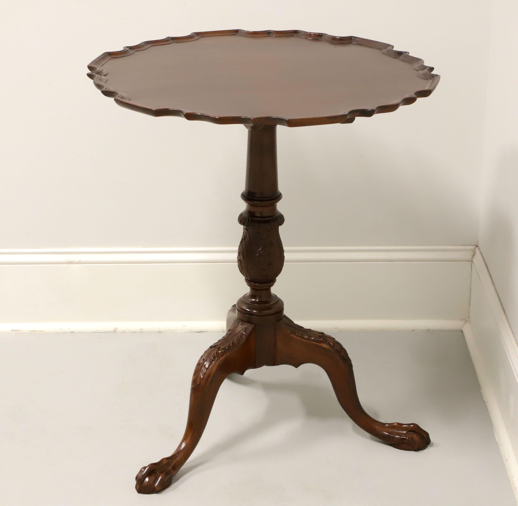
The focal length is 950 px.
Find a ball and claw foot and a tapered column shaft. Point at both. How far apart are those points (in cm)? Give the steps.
Ball and claw foot: at (406, 436), depth ≈ 182.1 cm
Tapered column shaft: at (261, 229), depth ≈ 175.0 cm
Gap in the image plane ≈ 48.5 cm
Depth gap = 182.1 - 175.0 = 7.1 cm
Straight-line distance = √(gap in the image plane² + depth gap²) = √(48.5² + 7.1²) = 49.0 cm
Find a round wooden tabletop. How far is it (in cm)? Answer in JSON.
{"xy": [261, 76], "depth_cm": 160.4}
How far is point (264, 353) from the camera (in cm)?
184.3
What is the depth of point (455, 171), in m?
2.151
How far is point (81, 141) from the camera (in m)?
2.146
